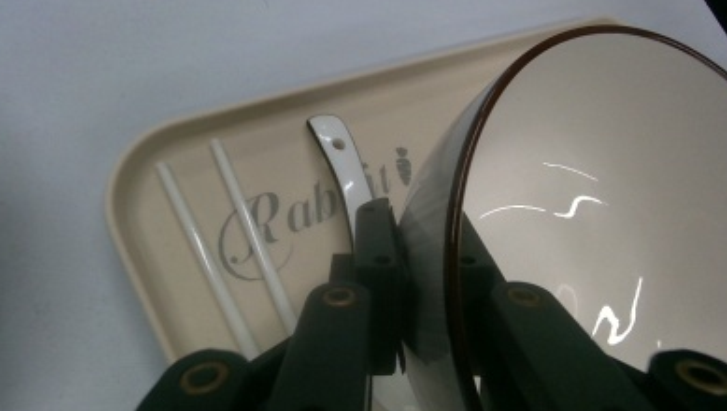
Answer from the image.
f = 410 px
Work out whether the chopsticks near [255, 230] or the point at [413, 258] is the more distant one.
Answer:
chopsticks near [255, 230]
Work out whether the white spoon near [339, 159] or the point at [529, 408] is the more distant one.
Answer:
white spoon near [339, 159]
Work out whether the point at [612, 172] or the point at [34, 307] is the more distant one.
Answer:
point at [612, 172]
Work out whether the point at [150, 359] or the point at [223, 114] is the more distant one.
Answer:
point at [223, 114]
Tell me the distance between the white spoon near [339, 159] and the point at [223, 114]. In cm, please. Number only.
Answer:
5.0
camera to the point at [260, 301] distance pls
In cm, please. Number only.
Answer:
15.6
